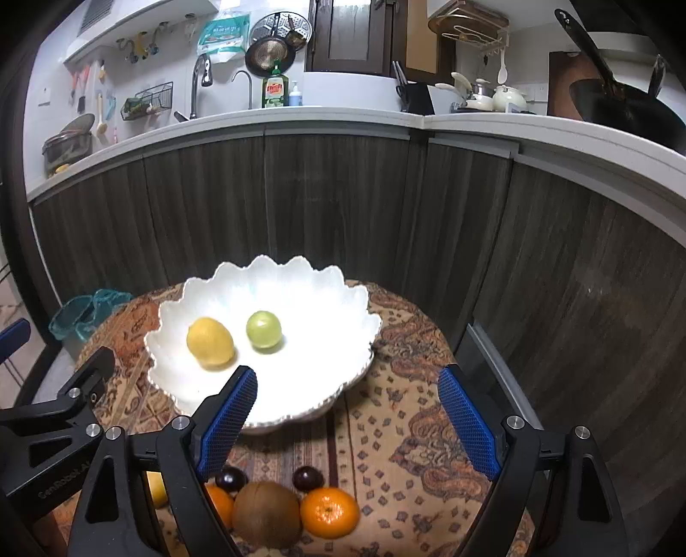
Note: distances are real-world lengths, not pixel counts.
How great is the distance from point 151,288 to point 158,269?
0.341ft

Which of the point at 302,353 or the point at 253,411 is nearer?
the point at 253,411

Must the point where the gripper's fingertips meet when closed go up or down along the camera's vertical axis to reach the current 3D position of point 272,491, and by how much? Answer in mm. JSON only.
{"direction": "down", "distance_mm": 115}

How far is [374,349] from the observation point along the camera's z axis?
35.3 cm

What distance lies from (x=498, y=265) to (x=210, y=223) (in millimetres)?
765

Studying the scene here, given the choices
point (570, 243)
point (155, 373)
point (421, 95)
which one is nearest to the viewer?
point (155, 373)

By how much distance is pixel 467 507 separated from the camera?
0.552ft

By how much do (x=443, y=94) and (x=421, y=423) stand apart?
1.336 meters

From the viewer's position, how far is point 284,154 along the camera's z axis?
2.078 feet

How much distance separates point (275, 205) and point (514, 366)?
27.74 inches

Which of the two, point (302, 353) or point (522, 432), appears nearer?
point (522, 432)

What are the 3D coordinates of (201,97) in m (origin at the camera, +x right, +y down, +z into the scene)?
(-0.690, -0.937, 0.849)

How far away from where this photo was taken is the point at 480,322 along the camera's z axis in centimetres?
47.1

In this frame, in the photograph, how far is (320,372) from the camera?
30.8cm

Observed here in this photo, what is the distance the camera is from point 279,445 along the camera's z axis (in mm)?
231

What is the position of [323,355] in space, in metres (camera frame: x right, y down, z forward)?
(-0.029, 0.076, 0.328)

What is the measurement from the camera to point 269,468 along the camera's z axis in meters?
0.209

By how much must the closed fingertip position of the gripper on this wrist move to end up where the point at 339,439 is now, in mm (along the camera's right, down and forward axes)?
(-9, 111, 112)

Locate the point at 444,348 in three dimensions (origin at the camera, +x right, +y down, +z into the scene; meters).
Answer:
(0.140, 0.076, 0.355)

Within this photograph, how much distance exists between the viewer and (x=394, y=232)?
802mm

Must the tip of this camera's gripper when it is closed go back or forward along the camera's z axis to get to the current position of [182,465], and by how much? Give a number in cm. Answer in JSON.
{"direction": "back", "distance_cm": 8.0}

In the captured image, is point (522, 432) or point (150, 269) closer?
point (522, 432)

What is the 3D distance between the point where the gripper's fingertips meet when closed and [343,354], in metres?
0.191

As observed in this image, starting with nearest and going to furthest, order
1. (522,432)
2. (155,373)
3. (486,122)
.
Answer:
(522,432), (155,373), (486,122)

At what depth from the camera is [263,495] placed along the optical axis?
5.95 inches

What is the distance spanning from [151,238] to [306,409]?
84.8 centimetres

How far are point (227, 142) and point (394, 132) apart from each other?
0.463m
